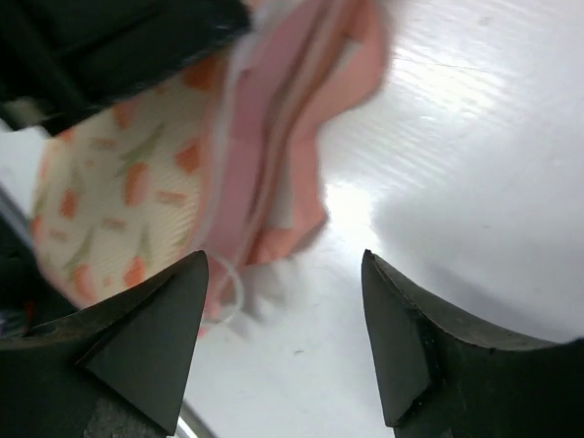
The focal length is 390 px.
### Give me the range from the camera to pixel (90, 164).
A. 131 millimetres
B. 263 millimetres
B. 263 millimetres

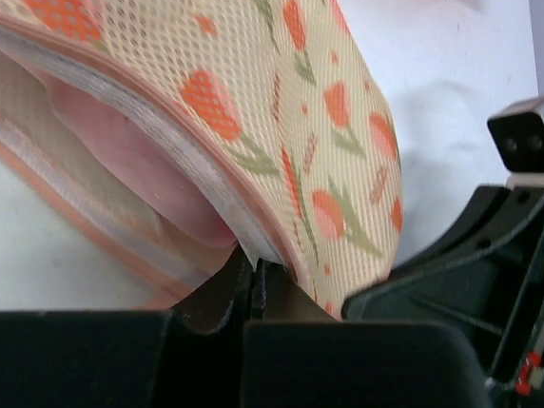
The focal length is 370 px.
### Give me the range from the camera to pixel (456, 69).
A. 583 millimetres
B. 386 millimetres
B. 386 millimetres

